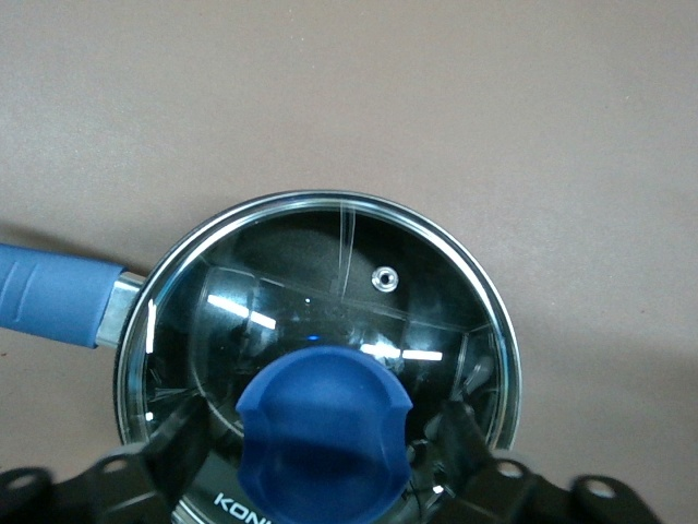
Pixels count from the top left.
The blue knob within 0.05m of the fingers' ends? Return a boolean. true
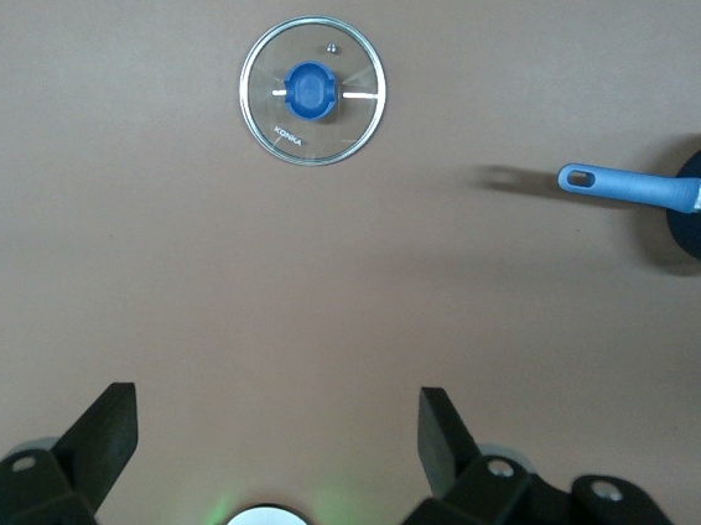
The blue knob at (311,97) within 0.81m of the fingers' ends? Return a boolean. true
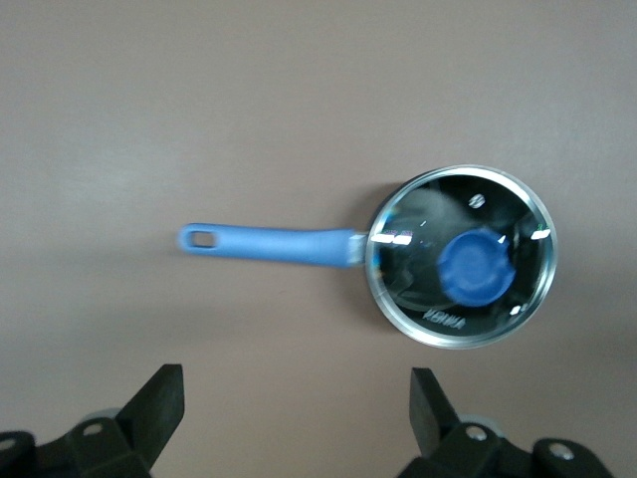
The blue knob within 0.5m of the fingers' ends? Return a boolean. true
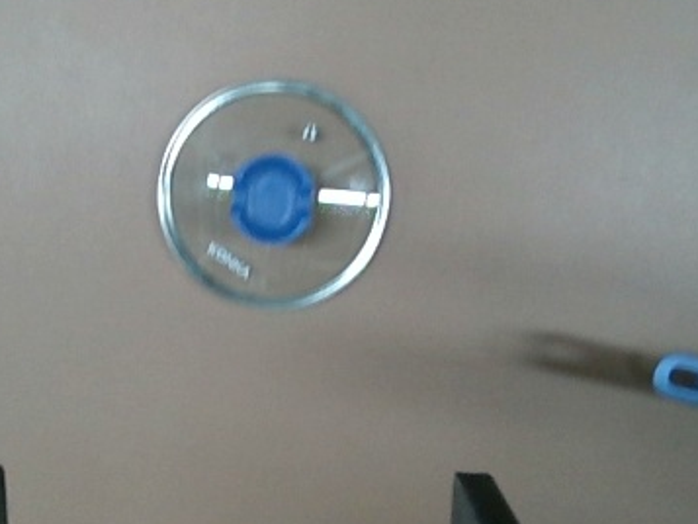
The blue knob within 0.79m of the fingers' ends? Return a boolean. true
